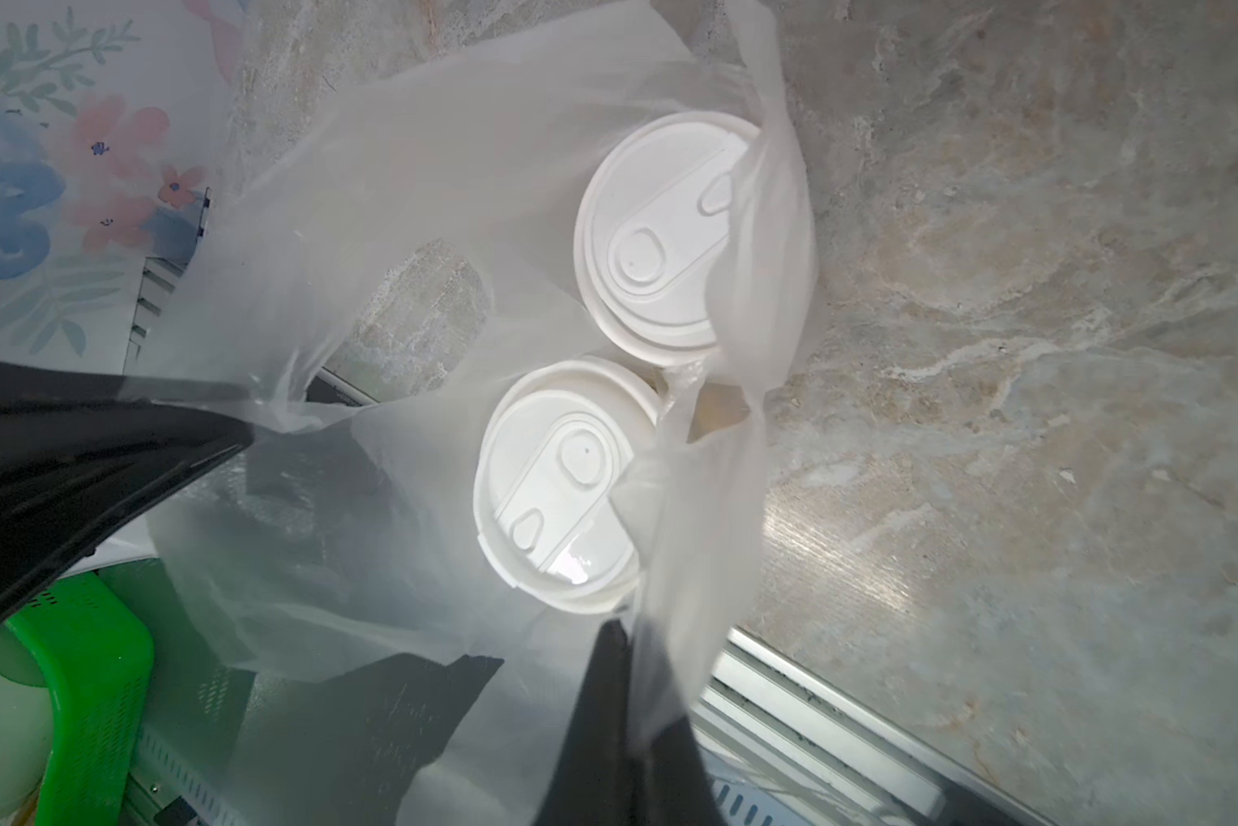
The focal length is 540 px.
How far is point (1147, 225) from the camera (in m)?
0.300
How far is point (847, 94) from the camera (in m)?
0.344
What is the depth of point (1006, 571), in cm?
33.1
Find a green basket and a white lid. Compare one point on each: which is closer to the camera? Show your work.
Green basket: pixel (78, 631), depth ~ 54.1 cm
White lid: pixel (651, 233), depth ~ 19.7 cm
Comparison: 19.7 < 54.1
Closer: white lid
